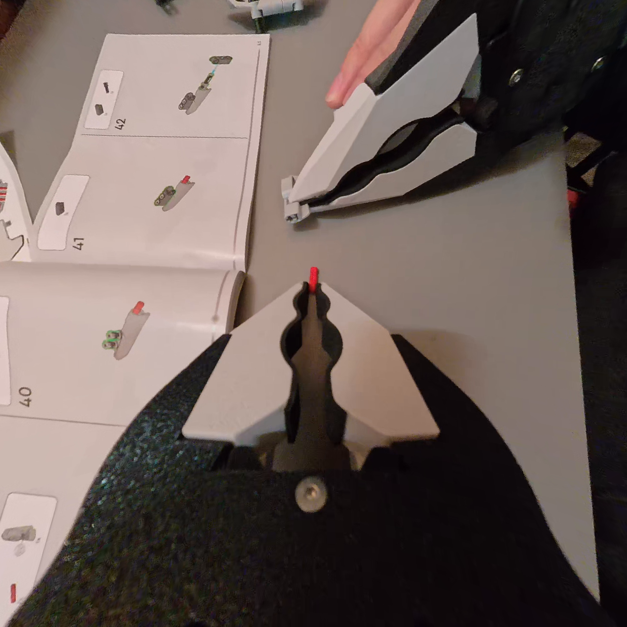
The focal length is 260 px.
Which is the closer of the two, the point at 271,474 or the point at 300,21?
the point at 271,474

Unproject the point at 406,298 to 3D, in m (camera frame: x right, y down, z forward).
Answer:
(0.054, -0.009, 0.152)

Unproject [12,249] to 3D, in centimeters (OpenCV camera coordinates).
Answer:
(-18.5, -3.9, 16.1)

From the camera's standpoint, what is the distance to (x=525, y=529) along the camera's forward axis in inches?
1.92

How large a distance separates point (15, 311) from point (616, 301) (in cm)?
32.4

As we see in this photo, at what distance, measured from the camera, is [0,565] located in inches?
4.72

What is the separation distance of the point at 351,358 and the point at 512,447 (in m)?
0.11

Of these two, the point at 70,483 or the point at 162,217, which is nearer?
the point at 70,483

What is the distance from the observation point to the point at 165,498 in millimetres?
49

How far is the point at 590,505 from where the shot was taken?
0.412 ft

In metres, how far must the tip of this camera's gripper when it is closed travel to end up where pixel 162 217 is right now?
0.10

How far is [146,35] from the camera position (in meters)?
0.20

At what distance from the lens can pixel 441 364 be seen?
0.469 ft

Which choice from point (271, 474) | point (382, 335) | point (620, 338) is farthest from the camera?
point (620, 338)

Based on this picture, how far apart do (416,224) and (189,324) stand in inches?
5.63

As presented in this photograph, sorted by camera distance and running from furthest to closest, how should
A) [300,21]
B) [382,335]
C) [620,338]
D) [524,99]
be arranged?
[300,21], [620,338], [524,99], [382,335]

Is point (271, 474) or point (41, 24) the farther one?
point (41, 24)

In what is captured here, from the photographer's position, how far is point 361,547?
43 mm

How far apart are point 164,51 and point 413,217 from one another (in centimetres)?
22.7

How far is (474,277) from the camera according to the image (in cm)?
15.5

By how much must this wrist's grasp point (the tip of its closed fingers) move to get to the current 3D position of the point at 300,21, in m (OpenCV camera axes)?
(-0.010, -0.216, 0.055)

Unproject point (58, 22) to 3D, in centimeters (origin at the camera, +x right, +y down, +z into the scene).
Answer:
(-20.2, -23.1, 20.9)

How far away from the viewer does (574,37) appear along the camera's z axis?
107 mm

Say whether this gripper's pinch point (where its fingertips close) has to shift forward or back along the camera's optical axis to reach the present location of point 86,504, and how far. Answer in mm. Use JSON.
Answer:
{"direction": "back", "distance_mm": 99}

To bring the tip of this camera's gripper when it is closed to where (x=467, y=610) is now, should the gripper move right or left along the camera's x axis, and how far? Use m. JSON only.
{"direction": "right", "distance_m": 0.022}

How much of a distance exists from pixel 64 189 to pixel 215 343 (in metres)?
0.17

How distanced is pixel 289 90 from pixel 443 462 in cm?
24.0
